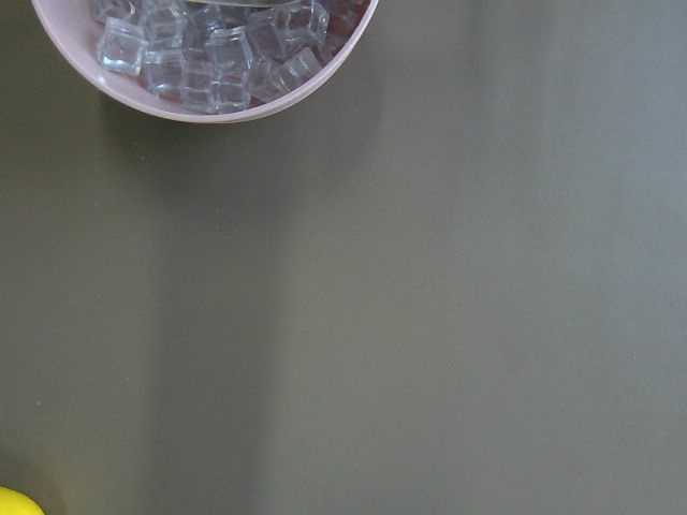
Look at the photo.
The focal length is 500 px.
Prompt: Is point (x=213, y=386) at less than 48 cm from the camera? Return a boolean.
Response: True

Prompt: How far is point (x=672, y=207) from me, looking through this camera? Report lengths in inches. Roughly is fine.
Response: 14 in.

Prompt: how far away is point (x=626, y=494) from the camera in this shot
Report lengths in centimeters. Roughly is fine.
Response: 37 cm.

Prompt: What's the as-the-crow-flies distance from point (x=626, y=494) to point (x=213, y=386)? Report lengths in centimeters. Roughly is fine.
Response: 32 cm.

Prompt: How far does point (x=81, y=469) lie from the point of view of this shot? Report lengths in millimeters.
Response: 383 mm.

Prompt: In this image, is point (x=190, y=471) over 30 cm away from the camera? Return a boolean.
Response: True

